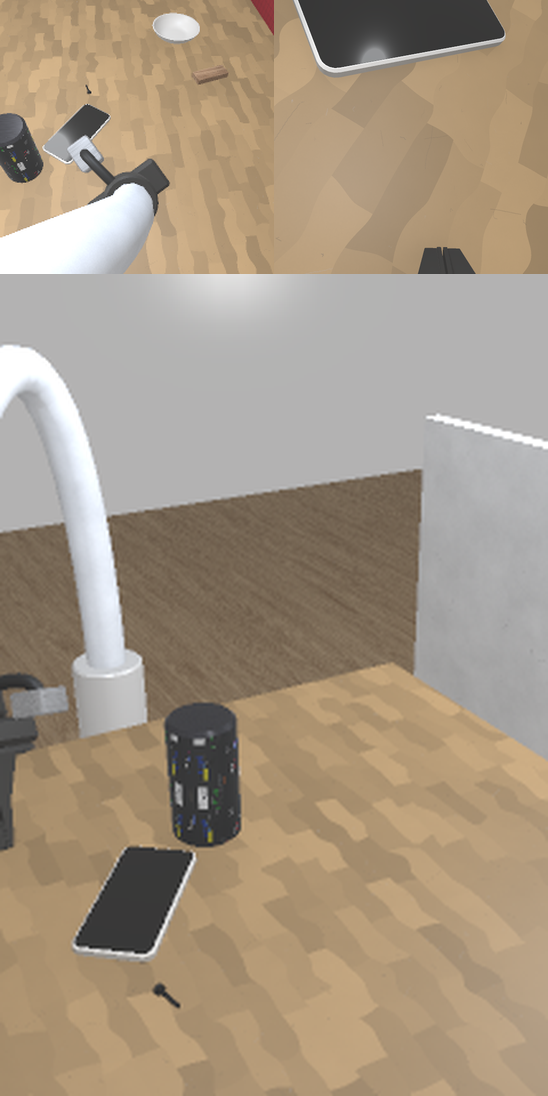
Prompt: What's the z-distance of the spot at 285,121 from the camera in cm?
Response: approximately 12.0 centimetres

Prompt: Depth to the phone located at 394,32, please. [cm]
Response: approximately 15.0 centimetres

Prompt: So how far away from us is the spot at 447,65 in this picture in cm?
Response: approximately 16.5 centimetres

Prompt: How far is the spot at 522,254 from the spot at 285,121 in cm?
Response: approximately 14.9 centimetres

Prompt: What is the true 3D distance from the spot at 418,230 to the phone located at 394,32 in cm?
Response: approximately 12.0 centimetres

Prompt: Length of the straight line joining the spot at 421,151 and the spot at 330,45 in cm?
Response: approximately 7.9 centimetres

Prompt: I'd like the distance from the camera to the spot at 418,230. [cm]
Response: approximately 12.2 centimetres

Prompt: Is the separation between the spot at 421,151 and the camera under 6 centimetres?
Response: no

